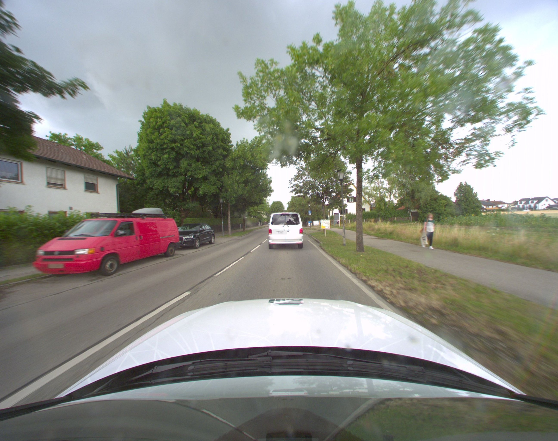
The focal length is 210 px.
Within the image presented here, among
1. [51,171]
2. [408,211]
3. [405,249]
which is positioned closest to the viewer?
[405,249]

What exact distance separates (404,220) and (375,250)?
119 ft

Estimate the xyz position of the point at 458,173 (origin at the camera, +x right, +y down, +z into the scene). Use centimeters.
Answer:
(584, -151, 695)

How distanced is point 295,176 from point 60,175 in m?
18.0

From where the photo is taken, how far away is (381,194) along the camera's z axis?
3883 centimetres

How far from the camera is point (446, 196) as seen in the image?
3671 cm

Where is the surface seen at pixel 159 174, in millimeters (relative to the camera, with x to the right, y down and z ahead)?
(-11650, -4137, 19759)

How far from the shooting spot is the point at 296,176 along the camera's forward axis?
64.5ft

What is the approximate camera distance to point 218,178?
2212 cm

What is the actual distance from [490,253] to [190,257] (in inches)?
482

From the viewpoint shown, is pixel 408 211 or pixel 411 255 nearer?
pixel 411 255

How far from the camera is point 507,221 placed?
76.8 feet

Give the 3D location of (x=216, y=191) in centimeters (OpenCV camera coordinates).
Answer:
(-660, -267, 2066)

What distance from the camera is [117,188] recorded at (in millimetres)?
18323

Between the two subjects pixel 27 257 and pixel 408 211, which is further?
pixel 408 211

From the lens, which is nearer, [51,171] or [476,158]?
[476,158]

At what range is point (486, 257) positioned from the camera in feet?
25.1

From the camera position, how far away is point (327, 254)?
909cm

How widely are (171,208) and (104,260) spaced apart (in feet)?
74.8

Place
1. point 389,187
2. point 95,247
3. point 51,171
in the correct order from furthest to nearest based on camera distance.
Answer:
point 389,187 > point 51,171 > point 95,247

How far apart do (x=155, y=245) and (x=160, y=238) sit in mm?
483

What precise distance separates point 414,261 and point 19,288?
37.5ft

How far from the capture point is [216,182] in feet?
68.8
